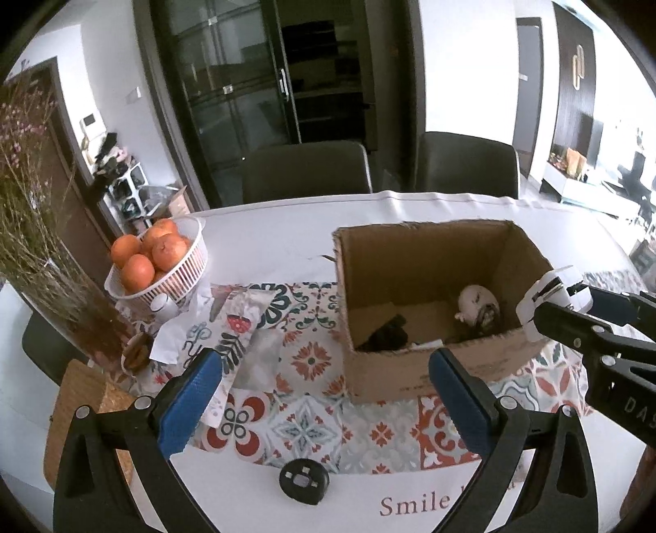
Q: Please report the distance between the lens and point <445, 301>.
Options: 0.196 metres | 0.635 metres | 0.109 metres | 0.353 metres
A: 0.353 metres
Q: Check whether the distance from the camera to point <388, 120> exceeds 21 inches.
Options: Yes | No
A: Yes
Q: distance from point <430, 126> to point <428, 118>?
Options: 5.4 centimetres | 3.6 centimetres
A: 5.4 centimetres
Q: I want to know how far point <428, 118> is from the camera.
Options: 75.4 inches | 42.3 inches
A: 42.3 inches
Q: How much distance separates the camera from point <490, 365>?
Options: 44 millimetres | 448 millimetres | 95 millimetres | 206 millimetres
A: 206 millimetres
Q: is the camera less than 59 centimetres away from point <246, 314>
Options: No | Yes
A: Yes
